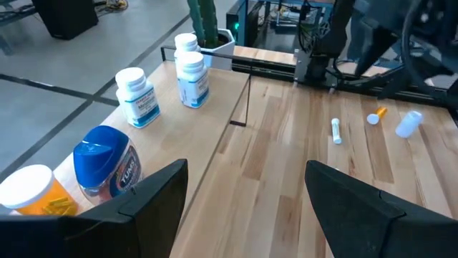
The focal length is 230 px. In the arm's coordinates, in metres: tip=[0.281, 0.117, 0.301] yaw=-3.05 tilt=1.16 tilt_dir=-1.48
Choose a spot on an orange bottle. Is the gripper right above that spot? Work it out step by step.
Orange bottle: at (28, 190)
Going straight down, the gripper lands: below the picture
Error right in the picture ≈ -0.203 m
Error up in the picture ≈ 0.055 m
Picture right, in the arm's axes = (cos(yaw), sin(yaw)) = (cos(-3.05), sin(-3.05)) = (-0.996, -0.091)
Picture up, in the arm's axes = (-sin(yaw), cos(yaw)) = (0.091, -0.996)
Move = error right × picture right + error up × picture up = -0.203 × (-0.996, -0.091) + 0.055 × (0.091, -0.996) = (0.207, -0.036) m
Target = tip + move = (0.281, 0.117) + (0.207, -0.036) = (0.488, 0.081) m
Length of the move = √(0.207² + (-0.036)²) = 0.210 m
Lined up (within 0.02 m)? 0.210 ≥ 0.02, so no
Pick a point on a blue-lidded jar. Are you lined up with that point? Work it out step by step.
Blue-lidded jar: at (104, 161)
Going straight down, the gripper lands: below the picture
Error right in the picture ≈ -0.133 m
Error up in the picture ≈ 0.078 m
Picture right, in the arm's axes = (cos(yaw), sin(yaw)) = (cos(-3.05), sin(-3.05)) = (-0.996, -0.091)
Picture up, in the arm's axes = (-sin(yaw), cos(yaw)) = (0.091, -0.996)
Move = error right × picture right + error up × picture up = -0.133 × (-0.996, -0.091) + 0.078 × (0.091, -0.996) = (0.140, -0.066) m
Target = tip + move = (0.281, 0.117) + (0.140, -0.066) = (0.421, 0.051) m
Length of the move = √(0.140² + (-0.066)²) = 0.155 m
Lined up (within 0.02 m)? 0.155 ≥ 0.02, so no
